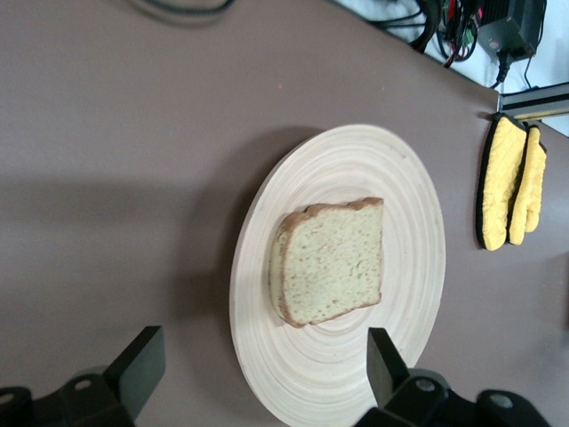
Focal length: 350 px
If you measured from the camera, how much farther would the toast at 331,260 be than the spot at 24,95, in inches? I'd say 4.5 inches.
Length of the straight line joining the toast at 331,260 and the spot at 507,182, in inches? 18.4 inches
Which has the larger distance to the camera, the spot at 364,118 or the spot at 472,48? The spot at 472,48, it's more distant.
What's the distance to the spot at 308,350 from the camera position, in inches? Roughly 13.3 inches.
